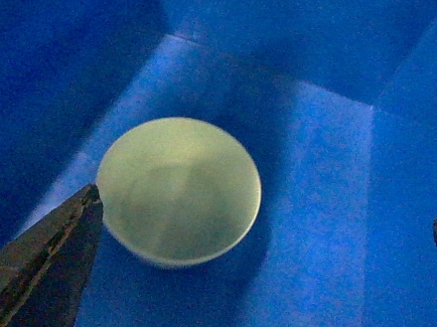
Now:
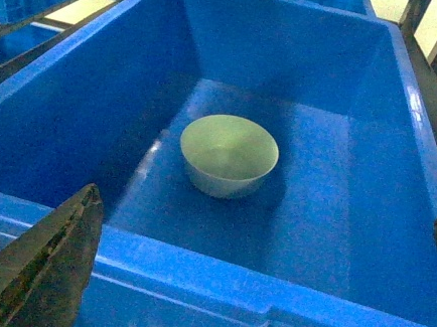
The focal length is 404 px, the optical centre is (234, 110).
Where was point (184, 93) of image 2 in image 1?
[136, 57]
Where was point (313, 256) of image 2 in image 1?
out of view
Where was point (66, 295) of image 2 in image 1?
on the gripper
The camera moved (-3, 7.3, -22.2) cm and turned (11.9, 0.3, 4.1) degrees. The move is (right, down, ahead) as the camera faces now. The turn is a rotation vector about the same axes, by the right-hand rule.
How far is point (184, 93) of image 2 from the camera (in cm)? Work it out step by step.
In image 1: (136, 57)
Lens distortion: small
Without the rotation = (136, 57) rotated by (-11.9, -0.3, -4.1) degrees = (134, 148)
Shift in y = 148 - 93 = 55 px
Pixels from centre = 148 - 110 = 38 px
Depth = (focal length * move down - pixels from centre * move ahead) / shift = (404 * 7.3 - 38 * (-22.2)) / 55 = (2949.2 - (-843.6)) / 55 = 3792.8 / 55 = 69.0 cm
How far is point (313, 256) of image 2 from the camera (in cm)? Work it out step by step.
In image 1: out of view, so can't triangulate
Depth by eye: about 45.1 cm
